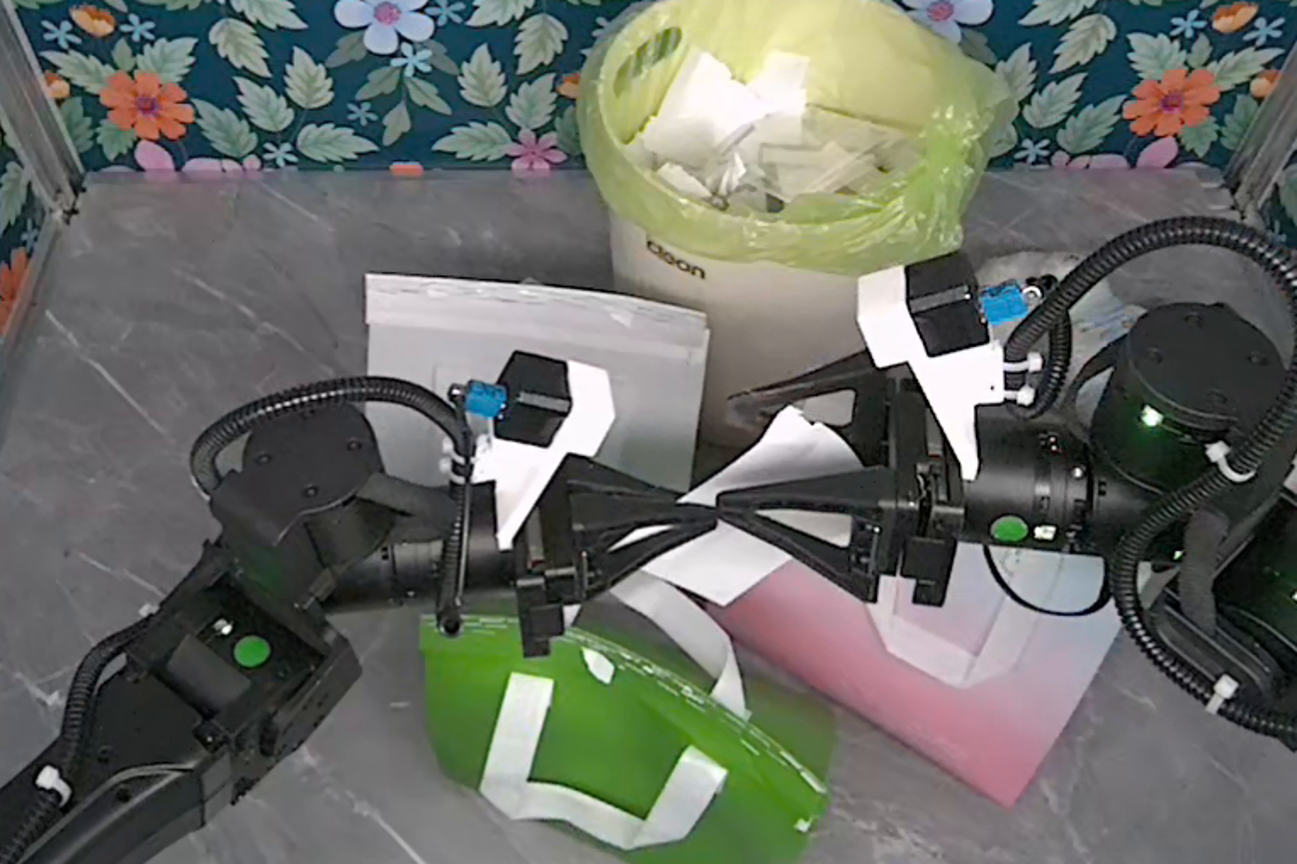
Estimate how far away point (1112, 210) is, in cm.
120.7
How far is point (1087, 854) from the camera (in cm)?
83.6
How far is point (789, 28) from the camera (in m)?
0.976
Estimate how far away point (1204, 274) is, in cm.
116.3
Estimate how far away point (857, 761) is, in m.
0.870
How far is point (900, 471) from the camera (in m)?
0.515
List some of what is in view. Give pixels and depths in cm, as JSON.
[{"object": "shredded paper scraps in bin", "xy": [760, 138], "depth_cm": 101.8}]
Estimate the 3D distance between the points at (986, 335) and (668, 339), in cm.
34.9
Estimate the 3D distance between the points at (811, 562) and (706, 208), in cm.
31.1
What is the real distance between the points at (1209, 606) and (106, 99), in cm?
104.6
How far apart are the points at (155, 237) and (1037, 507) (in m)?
0.912
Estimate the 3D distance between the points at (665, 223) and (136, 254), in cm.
58.8
